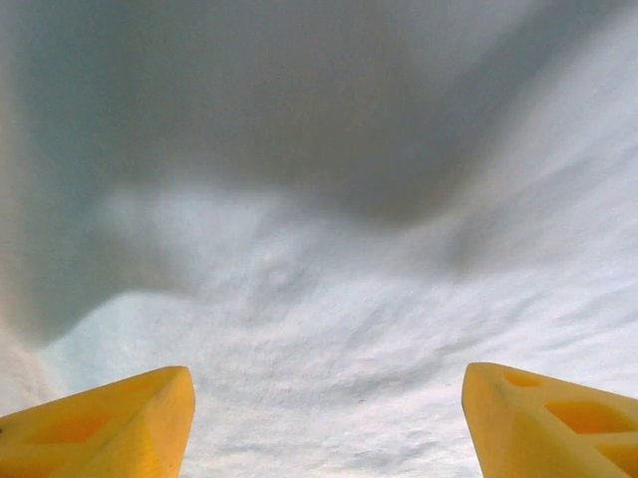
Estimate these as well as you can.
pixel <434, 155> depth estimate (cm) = 9.5
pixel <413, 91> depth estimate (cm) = 8.8
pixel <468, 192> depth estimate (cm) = 9.9
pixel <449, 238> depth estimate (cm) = 10.5
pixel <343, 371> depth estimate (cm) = 12.7
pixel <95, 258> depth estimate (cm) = 10.6
